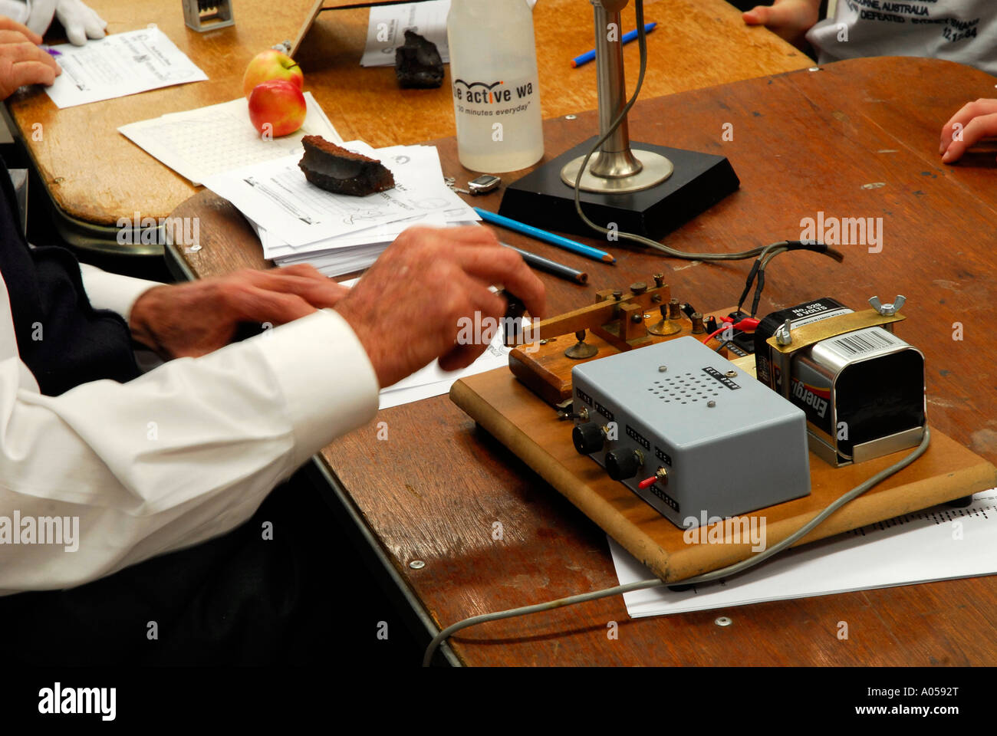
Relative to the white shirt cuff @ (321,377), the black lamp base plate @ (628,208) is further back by 392 mm.
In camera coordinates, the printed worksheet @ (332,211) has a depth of 1549 mm.
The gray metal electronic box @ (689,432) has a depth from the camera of 1006 mm.
